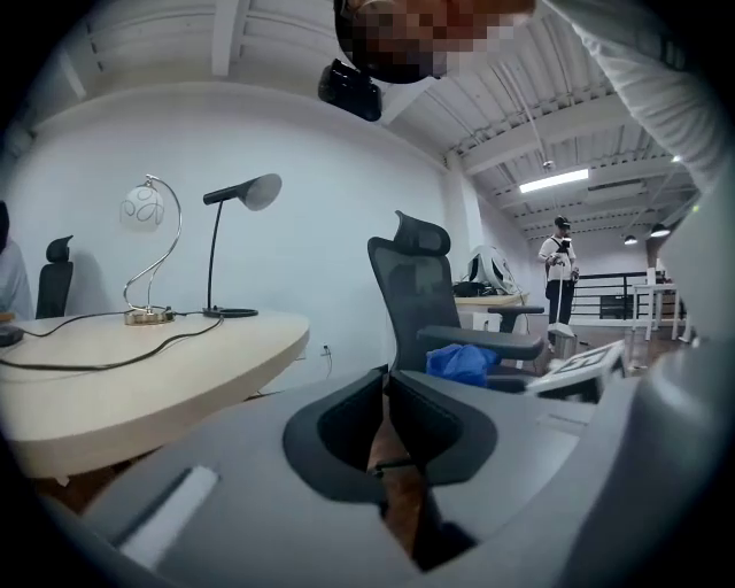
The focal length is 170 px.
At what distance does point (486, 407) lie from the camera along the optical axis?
57mm

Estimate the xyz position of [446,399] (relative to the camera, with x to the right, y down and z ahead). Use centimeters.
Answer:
(3.6, 4.9, 6.9)

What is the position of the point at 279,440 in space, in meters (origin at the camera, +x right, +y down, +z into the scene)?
(-0.031, 0.051, 0.045)

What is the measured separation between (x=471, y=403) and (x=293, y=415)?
7.6 cm

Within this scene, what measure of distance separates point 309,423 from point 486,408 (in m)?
0.072

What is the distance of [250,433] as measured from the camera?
0.046 meters

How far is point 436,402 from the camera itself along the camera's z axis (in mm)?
68

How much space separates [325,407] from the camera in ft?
0.218

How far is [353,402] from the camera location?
78mm

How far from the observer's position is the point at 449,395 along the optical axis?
2.79 inches

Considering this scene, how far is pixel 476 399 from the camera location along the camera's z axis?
6.4 centimetres

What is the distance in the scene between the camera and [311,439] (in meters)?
0.048

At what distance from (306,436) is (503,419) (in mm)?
74

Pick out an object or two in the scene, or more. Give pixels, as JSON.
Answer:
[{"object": "chair", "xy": [427, 302]}]
